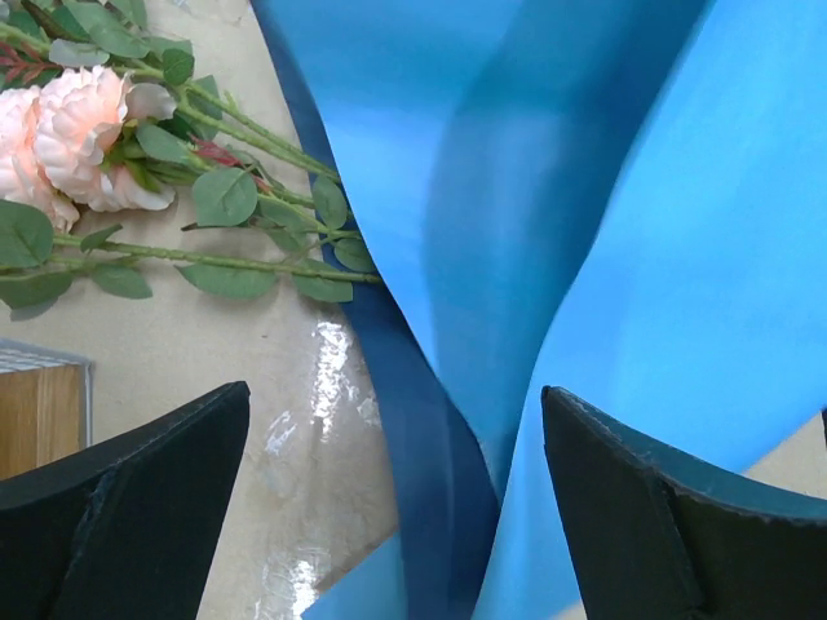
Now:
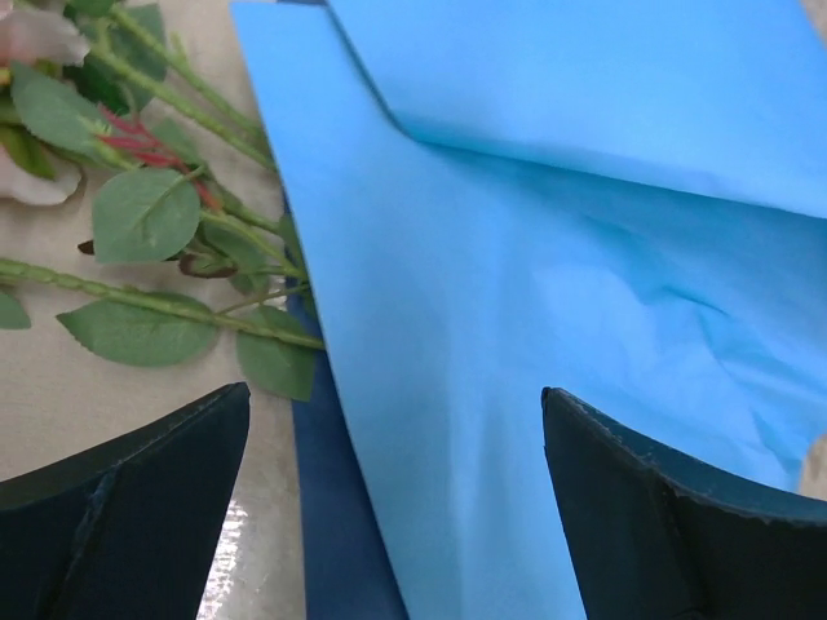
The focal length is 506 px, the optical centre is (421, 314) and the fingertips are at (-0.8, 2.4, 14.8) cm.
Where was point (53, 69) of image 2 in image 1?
[156, 122]
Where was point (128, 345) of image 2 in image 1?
[218, 287]
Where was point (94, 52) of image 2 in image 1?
[179, 107]
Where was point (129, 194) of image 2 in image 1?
[213, 184]
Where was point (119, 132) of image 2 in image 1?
[202, 147]
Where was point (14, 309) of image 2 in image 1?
[141, 283]
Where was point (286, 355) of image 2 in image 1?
[328, 285]
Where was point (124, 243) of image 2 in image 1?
[213, 214]
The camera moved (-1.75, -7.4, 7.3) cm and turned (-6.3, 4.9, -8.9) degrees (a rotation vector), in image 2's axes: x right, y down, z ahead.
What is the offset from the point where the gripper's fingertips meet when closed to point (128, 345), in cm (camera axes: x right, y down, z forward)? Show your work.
Same point in image 1: (218, 287)
Lens distortion: small
With the camera's turn undone = (218, 287) rotated by (6.3, -4.9, 8.9) degrees = (174, 192)
Disparity in y = 192 − 345 = -153 px
Pixels from centre = 192 − 314 = -122 px
Depth = (focal length × move down − pixels from centre × move ahead) / disparity = (506 × (-7.4) − (-122) × 7.3) / (-153) = (-3744.4 − (-890.6)) / (-153) = -2853.8 / (-153) = 18.7 cm
Right of the camera = (x − centre x) × depth / focal length = (128 − 421) × 18.7 / 506 = -10.8 cm
Down from the camera = (y − centre y) × depth / focal length = (345 − 314) × 18.7 / 506 = 1.1 cm
From the fingertips = (right, down, depth) − fingertips = (-10.8, 1.1, 18.7) − (-0.8, 2.4, 14.8) = (-10.0, -1.3, 3.9) cm
Is that point where the fingertips would close? no
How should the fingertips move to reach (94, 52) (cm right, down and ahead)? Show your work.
Same point in image 1: (179, 107)
Lens distortion: small
With the camera's turn undone = (179, 107) rotated by (6.3, -4.9, 8.9) degrees = (151, -16)
Disparity in y = -16 − 52 = -68 px
Pixels from centre = -16 − 314 = -330 px
Depth = (focal length × move down − pixels from centre × move ahead) / disparity = (506 × (-7.4) − (-330) × 7.3) / (-68) = (-3744.4 − (-2409)) / (-68) = -1335.4 / (-68) = 19.6 cm
Right of the camera ≈ -12.9 cm
Down from the camera ≈ -10.3 cm
From the fingertips = (right, down, depth) − fingertips = (-12.9, -10.3, 19.6) − (-0.8, 2.4, 14.8) = (-12.1, -12.7, 4.8) cm
Is that point where the fingertips would close? no
